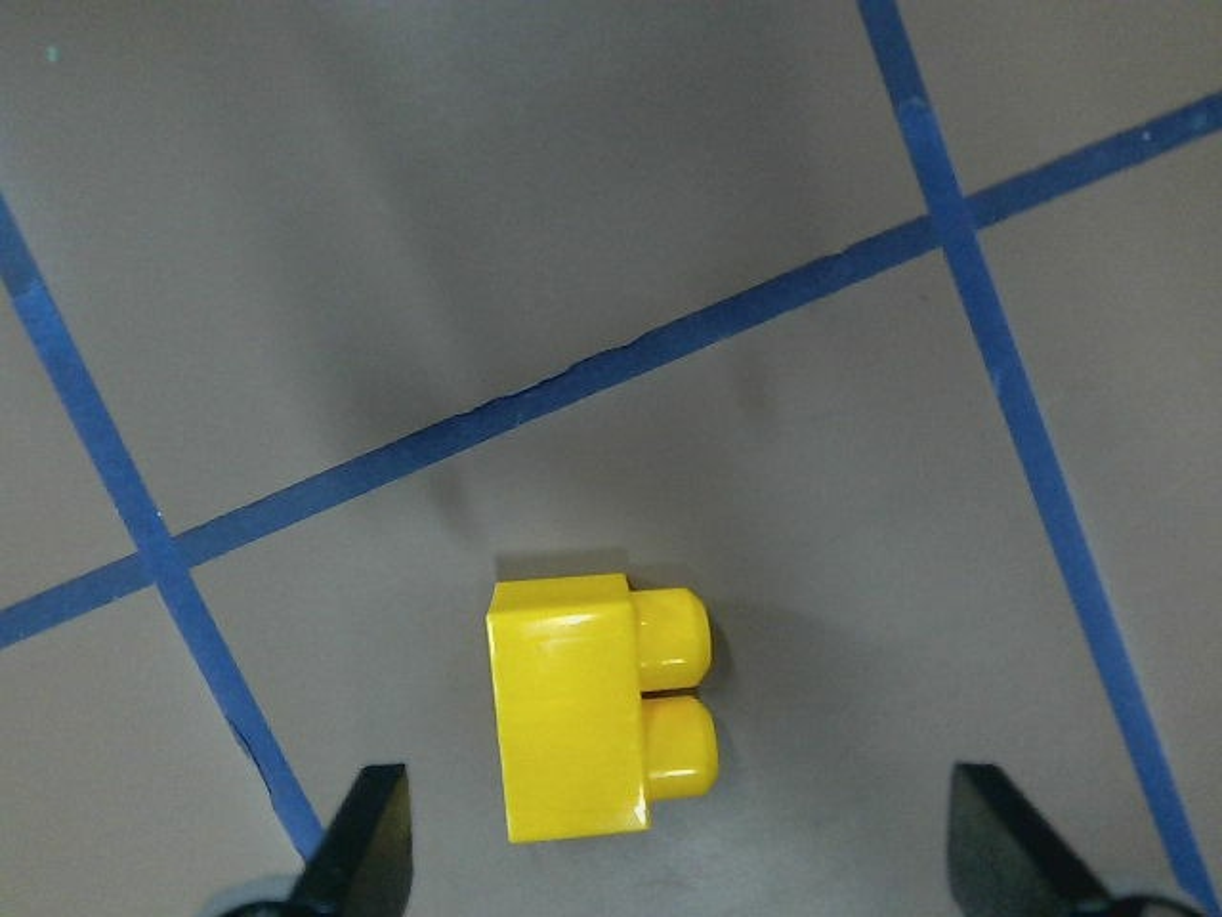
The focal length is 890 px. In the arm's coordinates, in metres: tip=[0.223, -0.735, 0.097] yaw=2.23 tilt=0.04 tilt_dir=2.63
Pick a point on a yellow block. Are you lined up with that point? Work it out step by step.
Yellow block: at (575, 709)
Where the gripper would land: (657, 662)
Error right in the picture ~ -0.021 m
Error up in the picture ~ -0.010 m
Picture right, in the arm's axes = (cos(yaw), sin(yaw)) = (cos(2.23), sin(2.23)) = (-0.612, 0.790)
Picture up, in the arm's axes = (-sin(yaw), cos(yaw)) = (-0.790, -0.612)
Move = error right * picture right + error up * picture up = -0.021 * (-0.612, 0.790) + (-0.010) * (-0.790, -0.612) = (0.021, -0.010) m
Goal = tip + move = (0.223, -0.735) + (0.021, -0.010) = (0.244, -0.745) m
Length of the move = sqrt(0.021**2 + (-0.010)**2) = 0.023 m
Lined up (within 0.02 m)? 0.023 >= 0.02, so no
